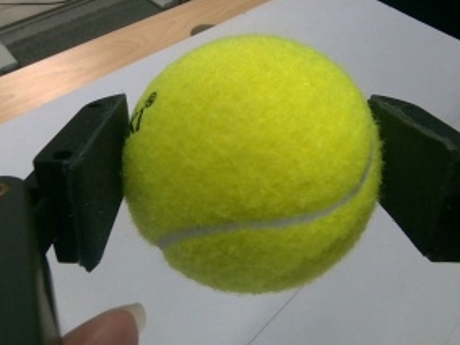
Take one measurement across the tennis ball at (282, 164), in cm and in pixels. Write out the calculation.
True span ≈ 6.9 cm
Endpoints: (124, 164), (381, 164)
Span in pixels = 381 - 124 = 257 px
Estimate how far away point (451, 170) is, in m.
0.077
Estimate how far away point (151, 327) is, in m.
0.235
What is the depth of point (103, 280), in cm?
25.2
